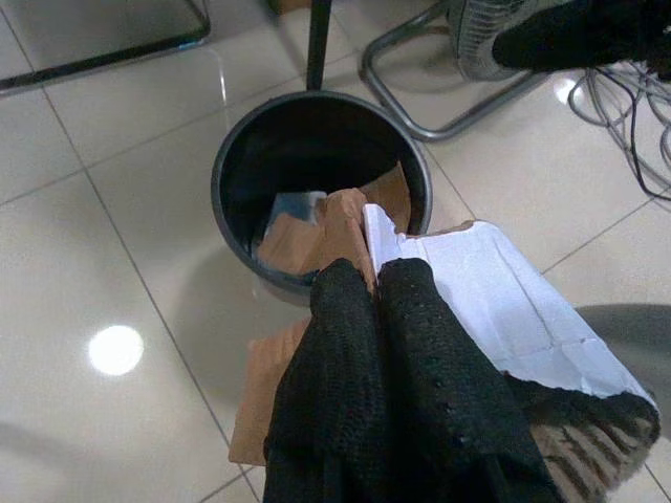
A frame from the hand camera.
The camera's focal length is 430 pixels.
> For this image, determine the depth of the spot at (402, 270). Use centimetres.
roughly 9.4 centimeters
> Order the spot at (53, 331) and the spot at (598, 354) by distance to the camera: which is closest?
the spot at (598, 354)
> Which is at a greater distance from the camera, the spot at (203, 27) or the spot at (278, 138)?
the spot at (203, 27)
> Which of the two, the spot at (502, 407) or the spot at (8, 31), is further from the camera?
the spot at (8, 31)
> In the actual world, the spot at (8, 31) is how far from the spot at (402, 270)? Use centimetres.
roughly 99.3 centimeters
